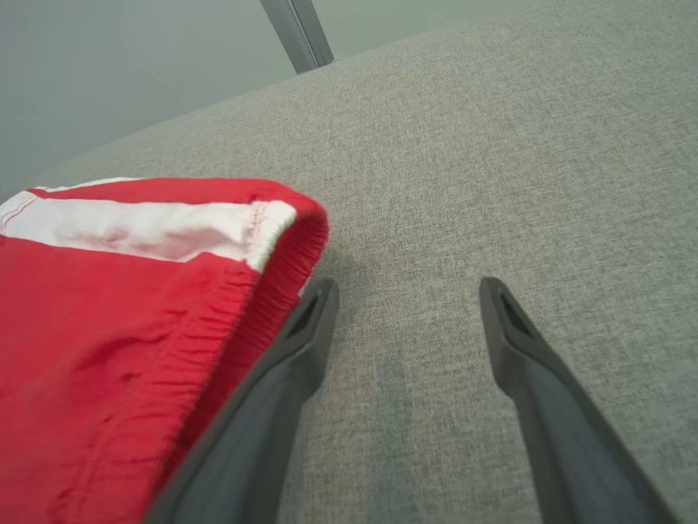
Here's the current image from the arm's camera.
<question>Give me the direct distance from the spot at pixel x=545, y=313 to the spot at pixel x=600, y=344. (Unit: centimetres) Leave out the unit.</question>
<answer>2</answer>
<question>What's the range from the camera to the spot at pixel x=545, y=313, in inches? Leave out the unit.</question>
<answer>5</answer>
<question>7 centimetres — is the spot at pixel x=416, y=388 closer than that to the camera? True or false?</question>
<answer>False</answer>
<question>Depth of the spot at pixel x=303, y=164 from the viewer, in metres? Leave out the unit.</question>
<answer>0.21</answer>
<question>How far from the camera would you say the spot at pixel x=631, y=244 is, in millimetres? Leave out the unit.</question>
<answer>116</answer>
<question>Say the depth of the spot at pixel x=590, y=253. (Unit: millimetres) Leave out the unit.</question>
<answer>120</answer>
